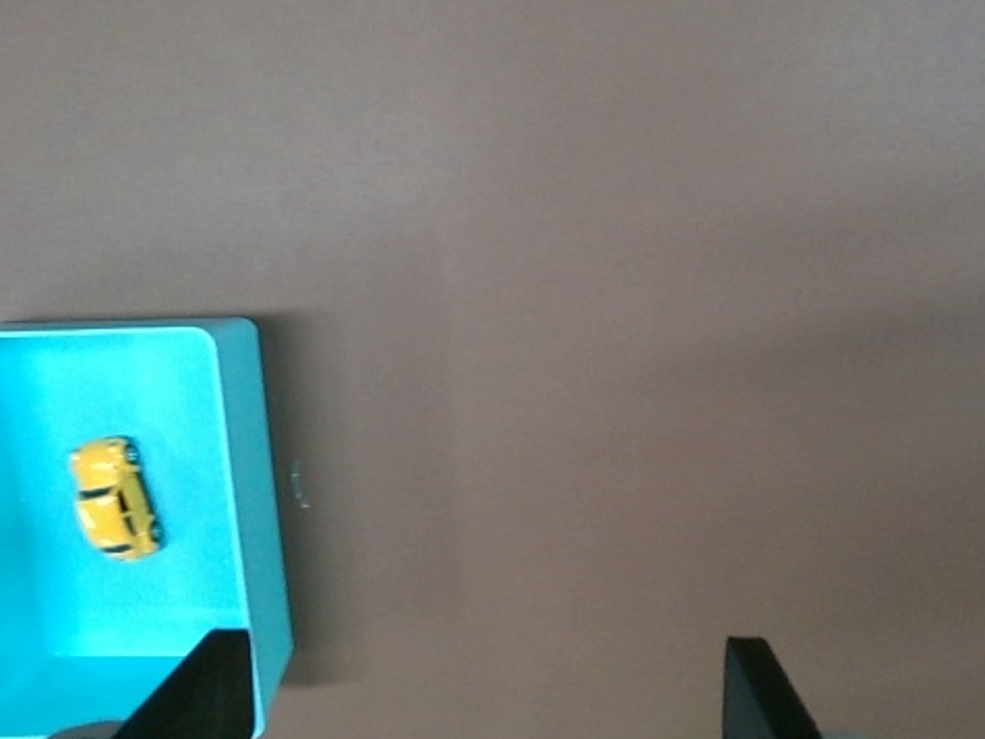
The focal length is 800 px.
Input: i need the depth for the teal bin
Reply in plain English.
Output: The distance between the lens and the teal bin is 63.6 centimeters.
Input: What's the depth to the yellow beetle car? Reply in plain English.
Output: Measured from the camera, the yellow beetle car is 64.0 centimeters away.
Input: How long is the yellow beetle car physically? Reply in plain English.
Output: Judging from the image, the yellow beetle car is about 10.2 centimeters long.
